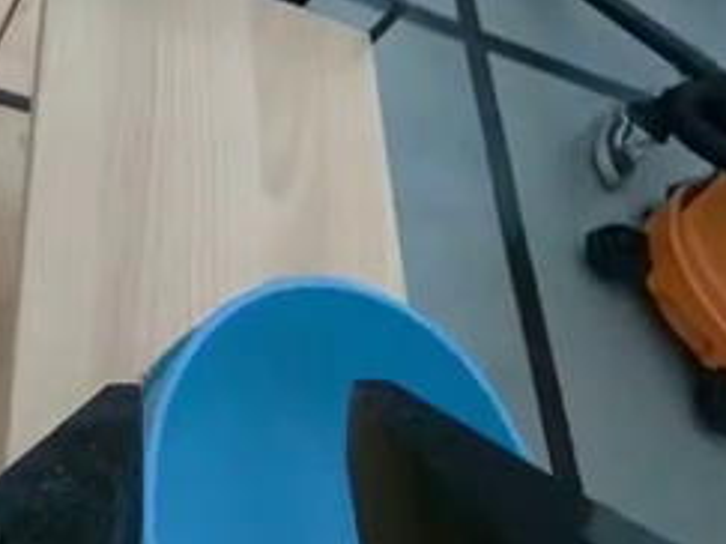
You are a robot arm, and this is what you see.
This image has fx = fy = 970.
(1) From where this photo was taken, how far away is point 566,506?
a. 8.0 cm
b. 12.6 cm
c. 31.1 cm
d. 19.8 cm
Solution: a
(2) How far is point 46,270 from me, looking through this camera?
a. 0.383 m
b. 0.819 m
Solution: a
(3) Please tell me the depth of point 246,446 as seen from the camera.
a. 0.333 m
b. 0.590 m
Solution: a
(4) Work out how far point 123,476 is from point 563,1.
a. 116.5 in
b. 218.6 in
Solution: a
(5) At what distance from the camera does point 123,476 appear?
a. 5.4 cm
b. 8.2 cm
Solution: b
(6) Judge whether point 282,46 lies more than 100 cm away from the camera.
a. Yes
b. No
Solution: b
